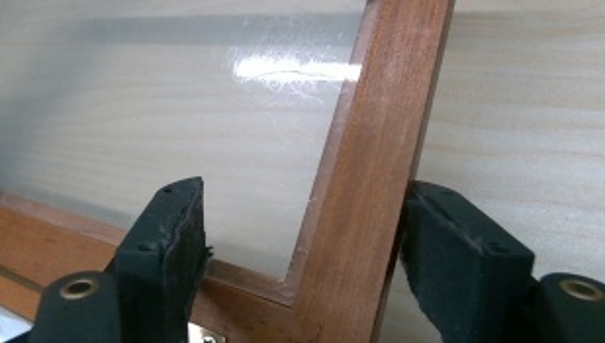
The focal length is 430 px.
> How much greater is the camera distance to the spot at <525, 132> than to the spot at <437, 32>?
5.7cm
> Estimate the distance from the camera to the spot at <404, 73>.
9.8cm
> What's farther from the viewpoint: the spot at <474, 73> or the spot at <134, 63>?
the spot at <134, 63>
